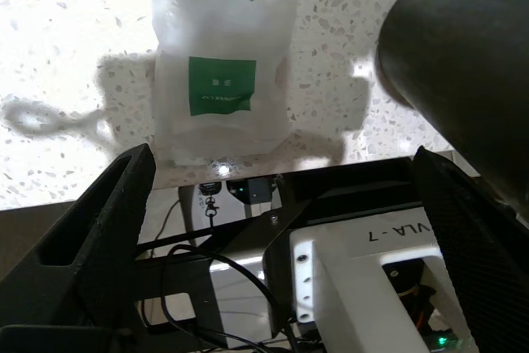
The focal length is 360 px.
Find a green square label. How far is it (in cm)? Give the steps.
Pixel: (221, 78)
Endpoints: (189, 86), (254, 86)
Size in pixels = 254 − 189 = 65 px
True size ≈ 2.9 cm
Distance from the camera = focal length × true size ÷ size in pixels = 360 × 2.9 ÷ 65 = 16.1 cm
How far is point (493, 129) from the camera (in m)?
0.11
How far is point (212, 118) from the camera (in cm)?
17.7
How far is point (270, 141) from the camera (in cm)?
19.0
